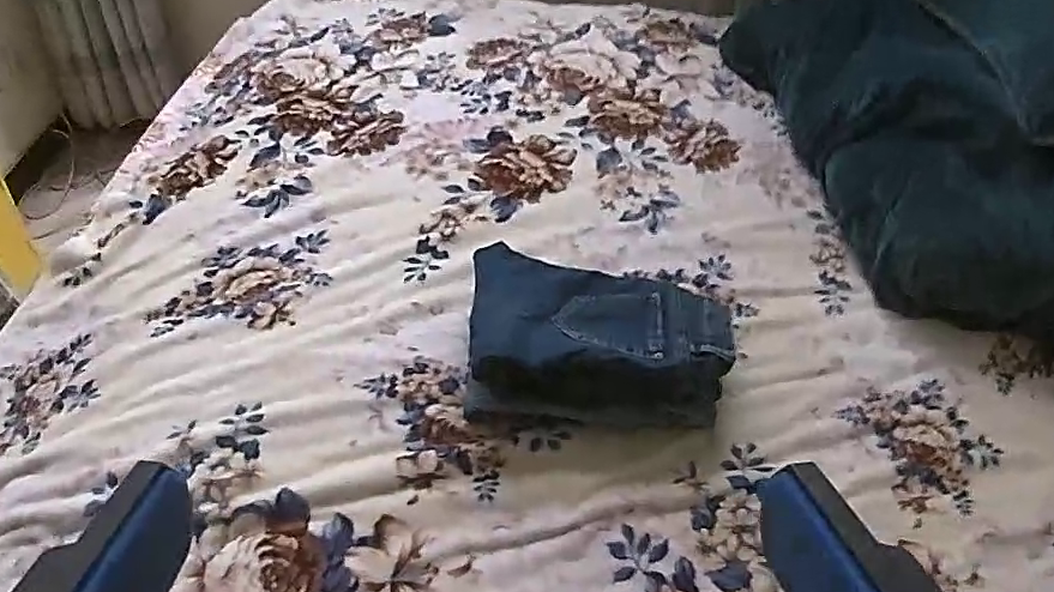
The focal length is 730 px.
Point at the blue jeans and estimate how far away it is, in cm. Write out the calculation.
Position in the image: (600, 334)
Edges: (468, 327), (734, 344)
Size in the image = sqrt((734 - 468)^2 + (344 - 327)^2) = 267 px
True size ≈ 28.4 cm
Distance = focal length * true size / size in the image = 730 * 28.4 / 267 = 77.6 cm
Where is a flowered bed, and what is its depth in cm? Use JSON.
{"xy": [347, 579], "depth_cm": 65.0}
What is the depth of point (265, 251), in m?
0.996
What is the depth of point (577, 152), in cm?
113.7
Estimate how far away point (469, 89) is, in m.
1.279
